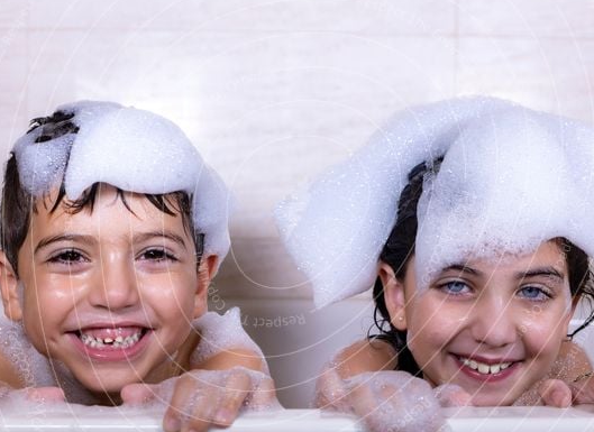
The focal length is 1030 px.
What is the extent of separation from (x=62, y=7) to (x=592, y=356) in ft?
2.14

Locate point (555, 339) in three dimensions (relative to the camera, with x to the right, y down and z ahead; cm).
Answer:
(22, 11, 87)

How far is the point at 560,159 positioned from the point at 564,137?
1.4 inches

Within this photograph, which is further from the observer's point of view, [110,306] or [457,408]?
[110,306]

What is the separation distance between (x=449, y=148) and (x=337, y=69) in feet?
0.74

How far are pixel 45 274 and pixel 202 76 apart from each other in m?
0.26

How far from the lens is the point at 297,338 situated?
106 cm

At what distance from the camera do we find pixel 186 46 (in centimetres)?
104

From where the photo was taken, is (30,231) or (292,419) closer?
(292,419)

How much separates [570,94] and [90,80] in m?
0.48

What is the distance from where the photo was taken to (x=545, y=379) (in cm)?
88

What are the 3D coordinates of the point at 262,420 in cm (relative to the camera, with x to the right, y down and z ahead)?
(-2, 14, 68)

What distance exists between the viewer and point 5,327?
0.95 m

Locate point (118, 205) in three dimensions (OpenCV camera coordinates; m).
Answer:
(-0.15, -0.01, 0.84)

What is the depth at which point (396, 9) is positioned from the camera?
3.57 feet

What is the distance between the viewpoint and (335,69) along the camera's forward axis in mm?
1086

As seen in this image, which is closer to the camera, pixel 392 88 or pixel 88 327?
pixel 88 327

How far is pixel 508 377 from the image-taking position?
2.82 ft

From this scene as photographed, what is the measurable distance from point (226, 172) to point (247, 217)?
0.05 m

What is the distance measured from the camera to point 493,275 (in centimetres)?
84

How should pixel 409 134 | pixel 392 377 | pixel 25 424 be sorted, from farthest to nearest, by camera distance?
pixel 409 134, pixel 392 377, pixel 25 424

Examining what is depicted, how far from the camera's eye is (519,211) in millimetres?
849

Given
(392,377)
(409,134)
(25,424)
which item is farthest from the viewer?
(409,134)
